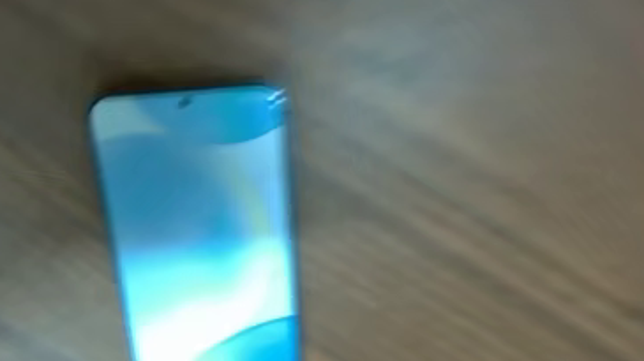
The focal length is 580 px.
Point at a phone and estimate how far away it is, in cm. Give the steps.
Pixel: (191, 145)
Edges: (115, 265), (293, 251)
Apparent span = √((293 − 115)² + (265 − 251)²) = 179 px
Actual span ≈ 7.4 cm
Depth = focal length × actual span ÷ apparent span = 580 × 7.4 ÷ 179 = 24.0 cm
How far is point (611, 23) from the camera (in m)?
0.235
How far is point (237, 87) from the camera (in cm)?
21.9
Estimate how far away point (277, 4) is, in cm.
21.6
